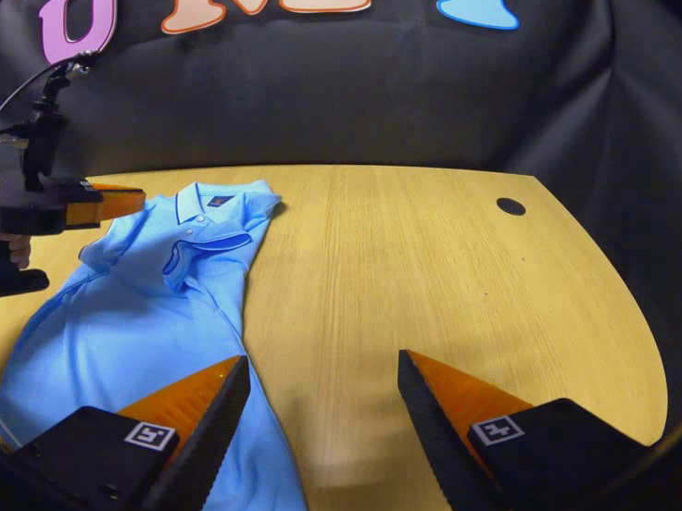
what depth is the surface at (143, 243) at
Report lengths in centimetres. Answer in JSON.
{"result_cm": 36.4}

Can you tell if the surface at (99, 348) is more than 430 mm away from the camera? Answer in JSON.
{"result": false}

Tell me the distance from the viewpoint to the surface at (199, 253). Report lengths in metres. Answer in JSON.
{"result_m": 0.330}

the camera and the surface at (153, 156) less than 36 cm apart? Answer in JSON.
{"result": false}

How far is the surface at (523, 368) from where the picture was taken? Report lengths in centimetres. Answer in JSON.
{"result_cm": 22.5}

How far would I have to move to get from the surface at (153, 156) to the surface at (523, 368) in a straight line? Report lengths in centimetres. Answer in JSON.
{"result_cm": 75.6}

